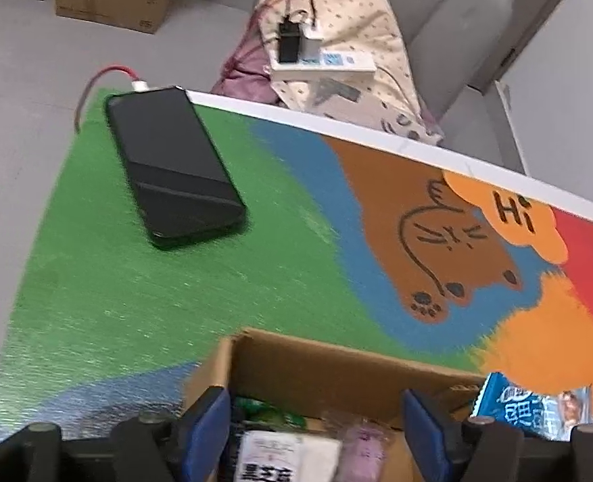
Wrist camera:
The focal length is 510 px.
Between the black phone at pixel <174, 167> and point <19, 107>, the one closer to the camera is the black phone at pixel <174, 167>.
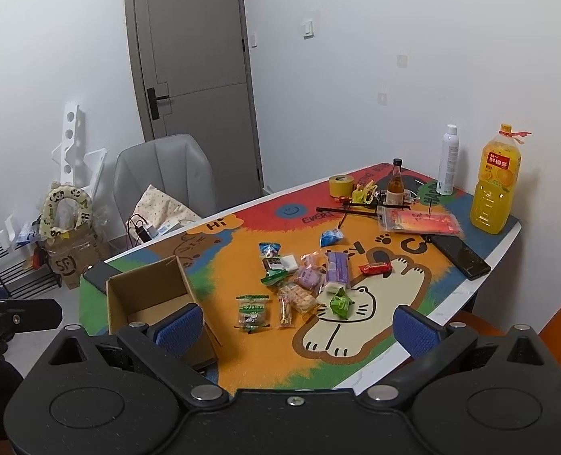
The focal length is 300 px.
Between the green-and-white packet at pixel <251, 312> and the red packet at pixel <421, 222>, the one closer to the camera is the green-and-white packet.
